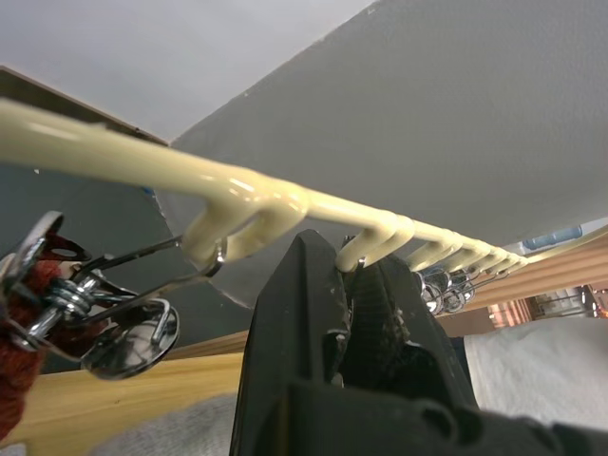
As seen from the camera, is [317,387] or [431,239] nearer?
[317,387]

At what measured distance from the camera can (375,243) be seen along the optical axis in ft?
0.24

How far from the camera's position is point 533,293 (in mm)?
414

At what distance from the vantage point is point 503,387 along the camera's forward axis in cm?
63.1

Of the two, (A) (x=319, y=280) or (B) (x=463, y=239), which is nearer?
(A) (x=319, y=280)

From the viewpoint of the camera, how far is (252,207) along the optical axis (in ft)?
0.20

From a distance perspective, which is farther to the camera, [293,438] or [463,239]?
[463,239]

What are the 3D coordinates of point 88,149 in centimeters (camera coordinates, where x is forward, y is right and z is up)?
(5.0, -2.9, 1.1)

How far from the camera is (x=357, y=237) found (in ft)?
0.24

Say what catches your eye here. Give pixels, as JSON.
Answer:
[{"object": "clip", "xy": [433, 294]}]

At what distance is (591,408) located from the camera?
534 mm

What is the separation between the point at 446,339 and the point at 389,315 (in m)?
0.01

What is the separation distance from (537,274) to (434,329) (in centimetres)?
42.0

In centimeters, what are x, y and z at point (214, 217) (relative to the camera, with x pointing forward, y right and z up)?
(6.2, -1.5, 0.2)

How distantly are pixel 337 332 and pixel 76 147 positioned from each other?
0.05 m

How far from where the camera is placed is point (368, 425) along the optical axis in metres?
0.05

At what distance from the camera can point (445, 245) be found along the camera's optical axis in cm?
9.0

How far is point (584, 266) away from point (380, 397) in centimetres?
42.8
